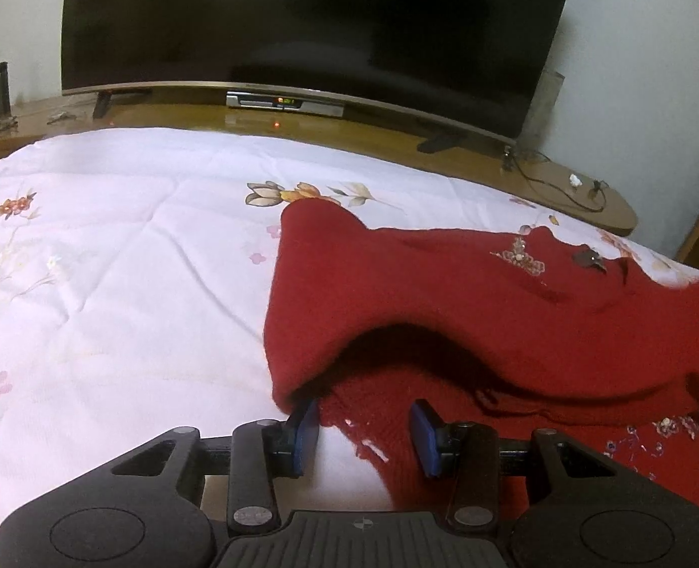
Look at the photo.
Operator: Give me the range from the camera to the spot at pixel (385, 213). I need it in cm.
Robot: 30.3 centimeters
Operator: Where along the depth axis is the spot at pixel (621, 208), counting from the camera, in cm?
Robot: 88.4 centimeters
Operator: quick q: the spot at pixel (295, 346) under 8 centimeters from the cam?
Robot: No
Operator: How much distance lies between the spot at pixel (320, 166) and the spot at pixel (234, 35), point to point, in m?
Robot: 0.595 meters
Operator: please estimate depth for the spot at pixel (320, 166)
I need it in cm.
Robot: 34.6 centimeters
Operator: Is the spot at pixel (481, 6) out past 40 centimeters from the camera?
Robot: Yes
